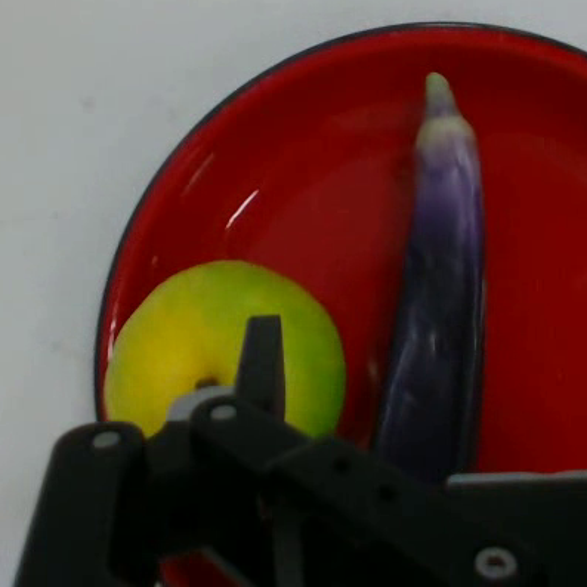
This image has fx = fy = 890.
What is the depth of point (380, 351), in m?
0.35
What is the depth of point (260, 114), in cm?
36.3
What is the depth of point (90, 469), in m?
0.12
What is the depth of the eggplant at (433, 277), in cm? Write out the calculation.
True span ≈ 3.0 cm
Endpoints: (403, 273), (482, 284)
Apparent span = √((482 − 403)² + (284 − 273)²) = 80 px
Depth = focal length × true span ÷ apparent span = 890 × 3.0 ÷ 80 = 33.4 cm
